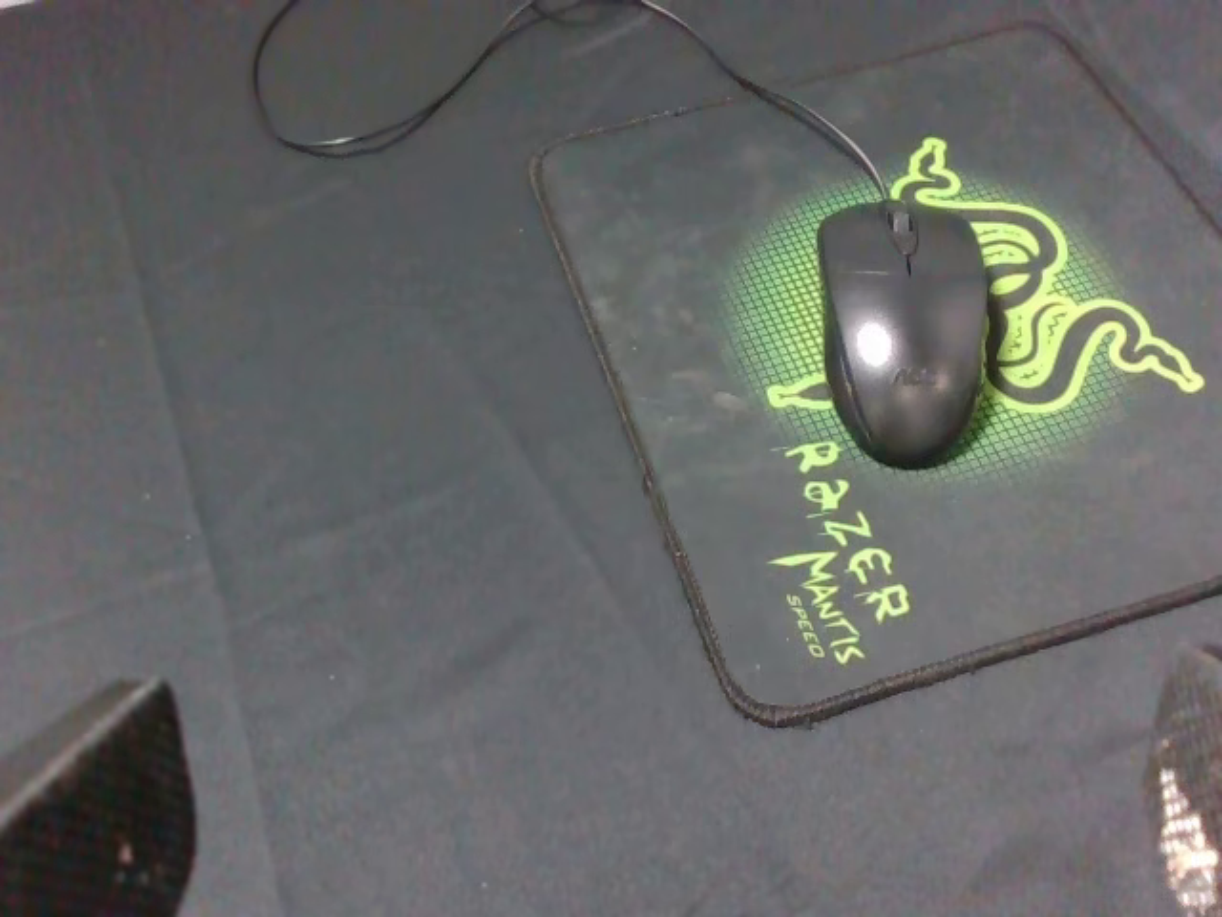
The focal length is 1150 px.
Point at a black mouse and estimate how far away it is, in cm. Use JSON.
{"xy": [905, 285], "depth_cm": 40.2}
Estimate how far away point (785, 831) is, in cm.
34.3
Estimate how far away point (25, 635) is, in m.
0.389
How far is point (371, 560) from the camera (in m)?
0.398
